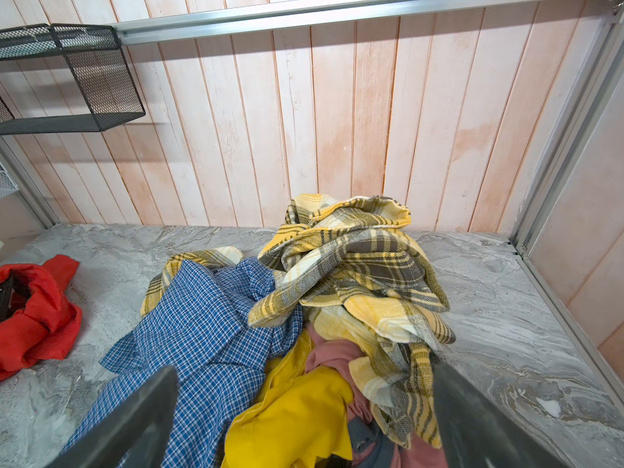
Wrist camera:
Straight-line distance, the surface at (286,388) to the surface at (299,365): 0.056 m.
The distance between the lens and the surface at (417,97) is 0.457 m.
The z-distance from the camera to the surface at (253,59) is 0.461 m.
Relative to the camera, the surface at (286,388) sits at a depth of 0.246 m.
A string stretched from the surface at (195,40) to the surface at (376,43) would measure 0.317 m.
